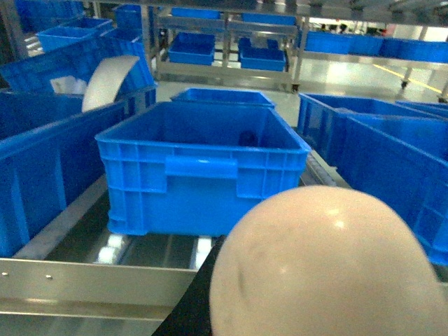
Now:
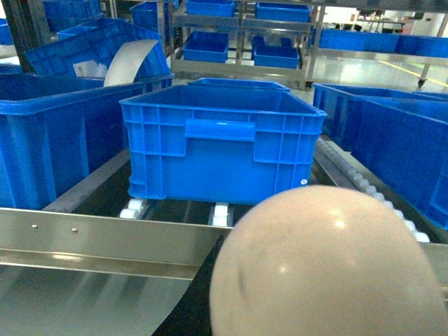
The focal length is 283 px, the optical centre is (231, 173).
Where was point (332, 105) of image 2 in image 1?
[317, 117]
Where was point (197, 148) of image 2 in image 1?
[178, 184]
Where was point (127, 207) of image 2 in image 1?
[106, 244]
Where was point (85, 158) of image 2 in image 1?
[61, 191]
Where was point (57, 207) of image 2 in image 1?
[30, 252]
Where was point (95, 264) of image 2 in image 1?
[73, 307]
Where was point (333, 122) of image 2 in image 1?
[319, 133]
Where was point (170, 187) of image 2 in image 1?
[151, 222]
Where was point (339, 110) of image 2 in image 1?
[324, 124]
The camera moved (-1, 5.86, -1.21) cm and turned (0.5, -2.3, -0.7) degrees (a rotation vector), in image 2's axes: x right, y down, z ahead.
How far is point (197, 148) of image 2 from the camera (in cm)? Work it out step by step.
Match in image 1: (178, 184)
Lens distortion: small
Corrected for the turn = (178, 184) rotated by (-0.5, 2.3, 0.7) degrees = (190, 186)
Disparity in y = 186 − 148 = 38 px
Pixels from centre = 186 − 173 = 13 px
Depth = (focal length × move down − pixels from centre × move ahead) / disparity = (283 × 5.86 − 13 × (-1.21)) / 38 = (1658.38 − (-15.73)) / 38 = 1674.11 / 38 = 44.1 cm
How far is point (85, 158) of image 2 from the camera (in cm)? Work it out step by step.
Match in image 1: (61, 191)
Lens distortion: small
Corrected for the turn = (61, 191) rotated by (-0.5, 2.3, 0.7) degrees = (76, 191)
Disparity in y = 191 − 158 = 33 px
Pixels from centre = 191 − 173 = 18 px
Depth = (focal length × move down − pixels from centre × move ahead) / disparity = (283 × 5.86 − 18 × (-1.21)) / 33 = (1658.38 − (-21.78)) / 33 = 1680.16 / 33 = 50.9 cm
